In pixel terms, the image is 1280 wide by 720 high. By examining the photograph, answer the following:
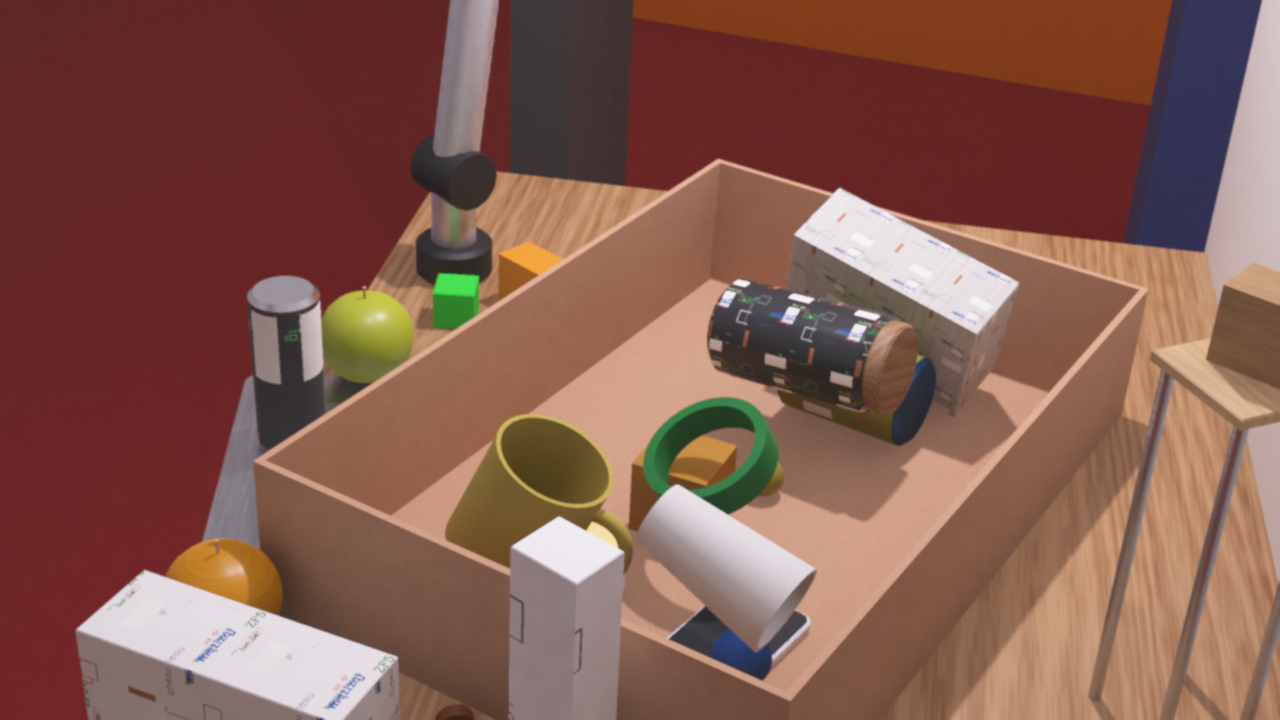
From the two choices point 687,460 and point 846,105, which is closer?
point 687,460

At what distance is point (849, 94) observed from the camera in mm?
4180

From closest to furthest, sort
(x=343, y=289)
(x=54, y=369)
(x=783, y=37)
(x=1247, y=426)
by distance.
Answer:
(x=1247, y=426) < (x=54, y=369) < (x=343, y=289) < (x=783, y=37)

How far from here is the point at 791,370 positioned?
1.373 metres

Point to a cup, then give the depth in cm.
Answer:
(726, 565), 113.1 cm

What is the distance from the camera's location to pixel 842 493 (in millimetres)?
1391

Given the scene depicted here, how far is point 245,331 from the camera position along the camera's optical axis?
3.136m

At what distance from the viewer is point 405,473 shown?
1.338m

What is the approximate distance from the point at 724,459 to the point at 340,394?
0.352m

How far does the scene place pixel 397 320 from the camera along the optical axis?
147.3 cm

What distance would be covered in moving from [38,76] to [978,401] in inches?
121.71

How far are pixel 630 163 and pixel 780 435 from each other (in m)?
2.395

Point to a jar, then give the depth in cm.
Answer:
[812,347], 135.9 cm

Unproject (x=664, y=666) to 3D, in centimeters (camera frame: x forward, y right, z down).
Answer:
(105.3, 1.4, 17.8)

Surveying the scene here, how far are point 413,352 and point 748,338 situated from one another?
0.321 meters

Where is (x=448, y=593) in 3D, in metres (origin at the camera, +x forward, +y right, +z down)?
(1.134, -0.120, 0.146)

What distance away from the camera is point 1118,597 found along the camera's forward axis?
1.158 meters

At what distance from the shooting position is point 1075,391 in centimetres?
134.9

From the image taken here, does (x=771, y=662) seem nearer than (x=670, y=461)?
Yes
